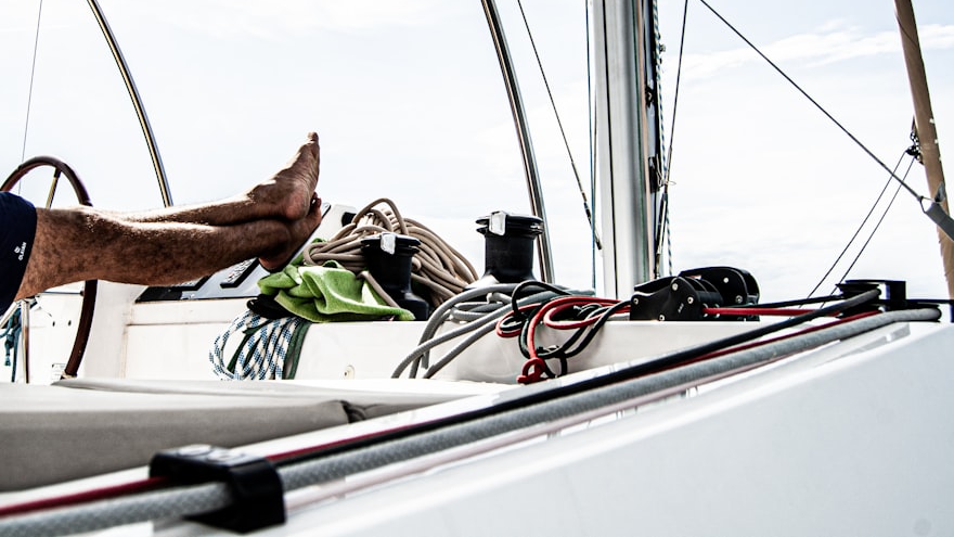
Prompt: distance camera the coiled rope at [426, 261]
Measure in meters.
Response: 4.1

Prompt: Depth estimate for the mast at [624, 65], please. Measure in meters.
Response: 4.8

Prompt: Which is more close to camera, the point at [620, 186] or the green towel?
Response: green towel

